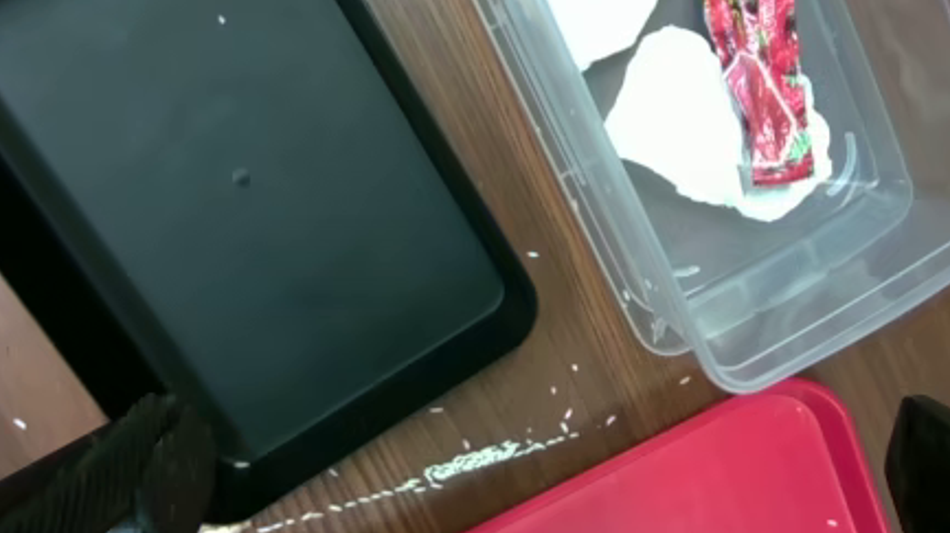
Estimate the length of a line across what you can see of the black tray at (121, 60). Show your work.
Actual size ≈ 19.3 cm
Opposite edges: (7, 277), (387, 45)
Size in pixels = √((387 - 7)² + (277 - 45)²) = 445 px
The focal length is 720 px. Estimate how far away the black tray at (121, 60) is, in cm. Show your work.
Distance from the camera = focal length · actual size / size in pixels = 720 · 19.3 / 445 = 31.2 cm
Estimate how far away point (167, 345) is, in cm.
34.2
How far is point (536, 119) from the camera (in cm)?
37.6
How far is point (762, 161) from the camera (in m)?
0.372
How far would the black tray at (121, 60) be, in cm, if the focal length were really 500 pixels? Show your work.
Distance from the camera = focal length · actual size / size in pixels = 500 · 19.3 / 445 = 21.7 cm
